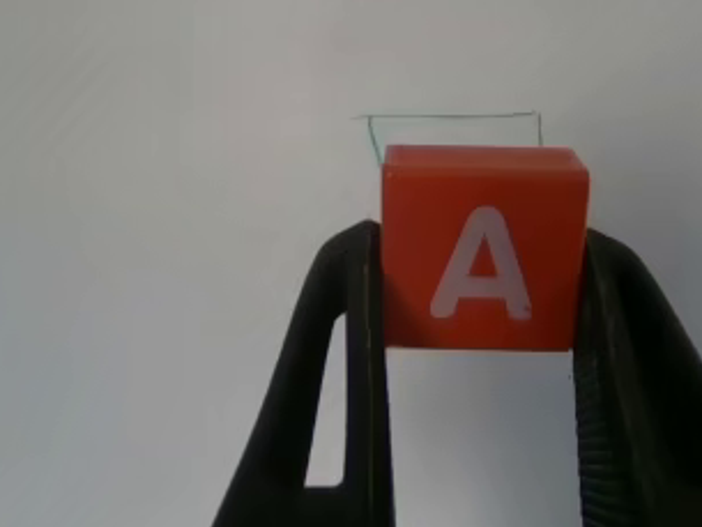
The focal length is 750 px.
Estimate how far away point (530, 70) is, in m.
0.209
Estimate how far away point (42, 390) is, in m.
0.235
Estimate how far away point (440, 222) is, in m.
0.108
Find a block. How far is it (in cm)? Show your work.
Position in the image: (484, 205)
Opposite edges: (383, 247), (583, 247)
Apparent size = 583 − 383 = 200 px
Real size ≈ 2.9 cm
Distance = focal length × real size / apparent size = 750 × 2.9 / 200 = 10.9 cm
